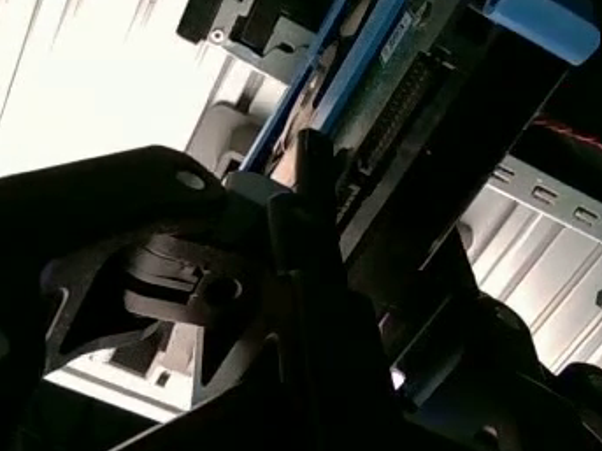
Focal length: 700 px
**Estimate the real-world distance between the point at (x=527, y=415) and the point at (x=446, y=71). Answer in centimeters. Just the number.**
6.4

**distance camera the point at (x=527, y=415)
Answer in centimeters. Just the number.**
9.4

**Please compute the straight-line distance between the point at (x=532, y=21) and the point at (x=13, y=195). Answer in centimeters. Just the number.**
8.4

